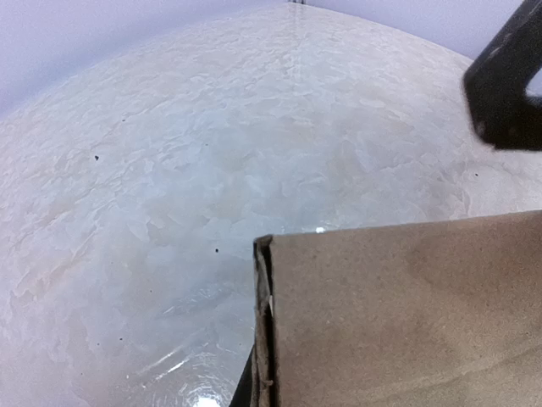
Depth to the spot at pixel (248, 241), please. Measure in mm.
166
I'd like the distance from the camera to the spot at pixel (172, 243). Measure in mm.
166
Of the spot at pixel (428, 48) and the spot at pixel (371, 117), which has the smaller depth?
spot at pixel (371, 117)
Depth estimate for the spot at pixel (35, 37), please. Measure in mm.
292
